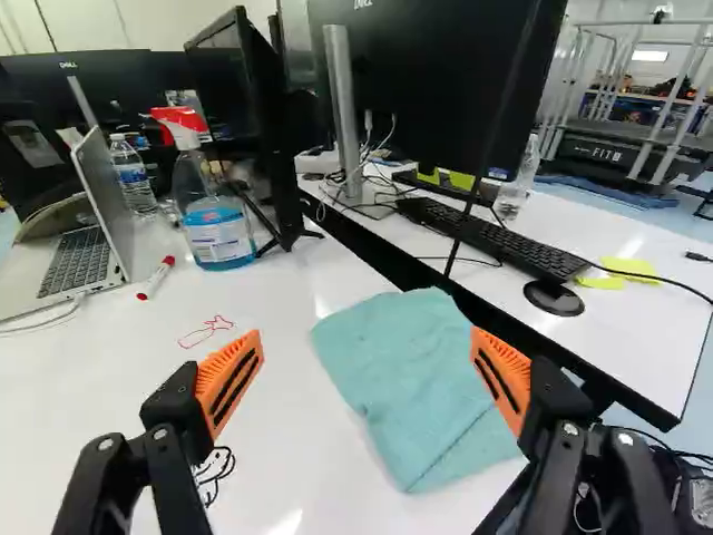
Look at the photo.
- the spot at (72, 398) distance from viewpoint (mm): 300
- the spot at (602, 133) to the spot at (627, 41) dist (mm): 1597
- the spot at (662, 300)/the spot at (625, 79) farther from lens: spot at (625, 79)
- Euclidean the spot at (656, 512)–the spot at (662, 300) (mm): 559
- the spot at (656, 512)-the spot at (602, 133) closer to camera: spot at (656, 512)
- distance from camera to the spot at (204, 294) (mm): 458
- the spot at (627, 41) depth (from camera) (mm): 3141
